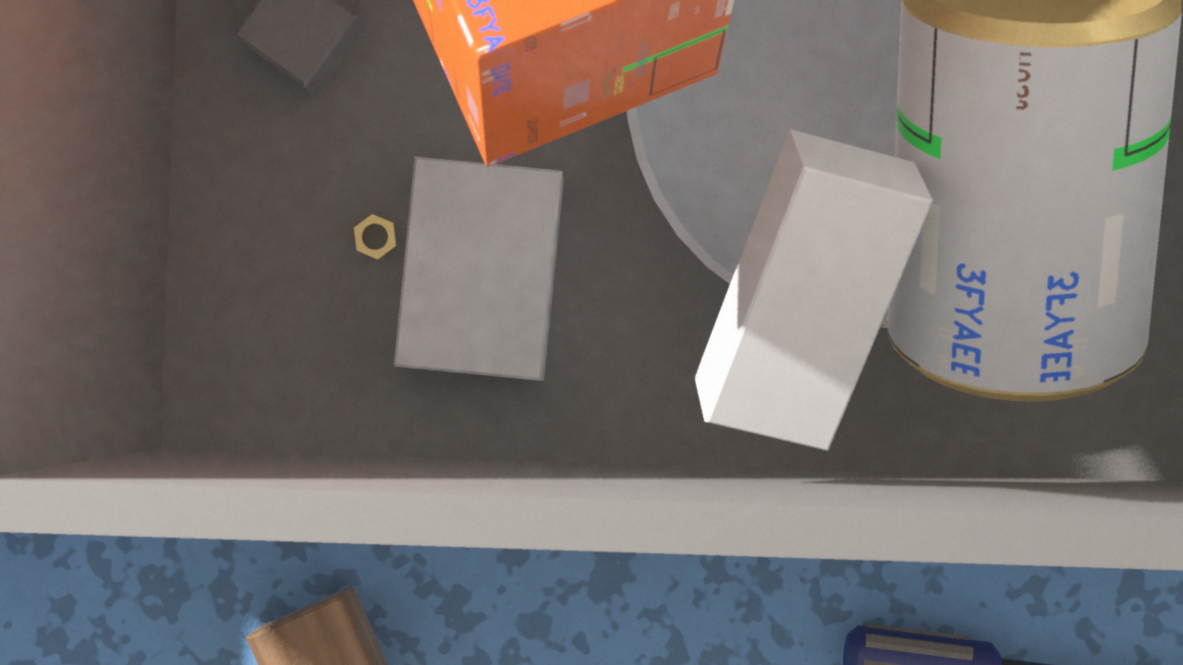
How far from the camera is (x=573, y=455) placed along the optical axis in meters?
0.728

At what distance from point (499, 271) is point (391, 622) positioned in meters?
0.126

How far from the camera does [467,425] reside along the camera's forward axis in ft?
2.388

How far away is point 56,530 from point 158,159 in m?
0.223

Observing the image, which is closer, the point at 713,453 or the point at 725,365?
the point at 725,365

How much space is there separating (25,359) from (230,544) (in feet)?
0.627

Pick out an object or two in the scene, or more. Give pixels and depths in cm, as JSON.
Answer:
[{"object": "can", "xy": [1033, 189], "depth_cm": 58.5}, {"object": "box", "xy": [811, 289], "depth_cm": 59.3}]

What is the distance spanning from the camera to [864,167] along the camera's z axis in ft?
1.933

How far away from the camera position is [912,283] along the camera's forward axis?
2.032 feet

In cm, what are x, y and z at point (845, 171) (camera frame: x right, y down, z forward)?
(6.6, -4.2, 58.2)

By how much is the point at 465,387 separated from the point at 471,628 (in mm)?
79

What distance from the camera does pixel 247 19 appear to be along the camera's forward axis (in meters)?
0.702

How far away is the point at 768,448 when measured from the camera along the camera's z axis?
0.728 meters

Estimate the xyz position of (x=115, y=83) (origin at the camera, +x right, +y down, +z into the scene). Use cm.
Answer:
(-13.8, -7.2, 64.3)

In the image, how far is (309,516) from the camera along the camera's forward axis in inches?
20.10

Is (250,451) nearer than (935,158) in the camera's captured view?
No

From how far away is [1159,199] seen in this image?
0.607m
